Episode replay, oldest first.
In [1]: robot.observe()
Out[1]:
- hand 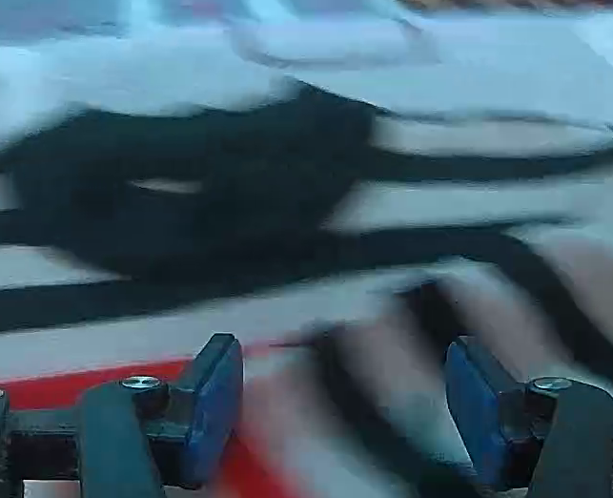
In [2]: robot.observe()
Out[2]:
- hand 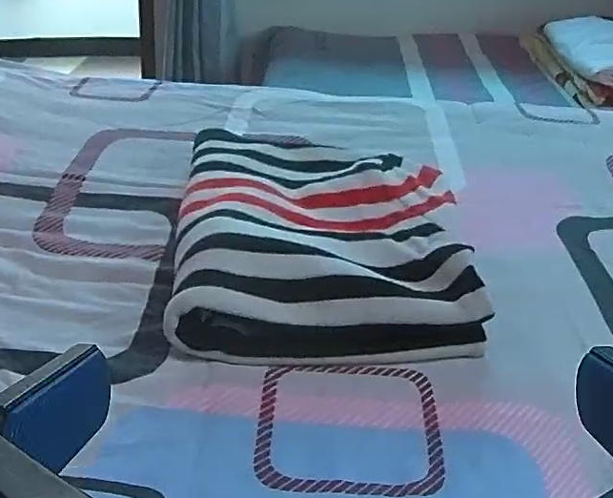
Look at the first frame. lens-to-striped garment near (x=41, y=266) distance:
0.212 metres
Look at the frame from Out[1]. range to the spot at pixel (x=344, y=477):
0.167 metres
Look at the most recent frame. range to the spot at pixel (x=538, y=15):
2.203 metres
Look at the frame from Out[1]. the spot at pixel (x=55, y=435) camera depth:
0.092 metres
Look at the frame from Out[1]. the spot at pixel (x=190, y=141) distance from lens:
0.265 metres
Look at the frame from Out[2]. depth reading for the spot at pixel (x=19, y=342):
0.475 metres
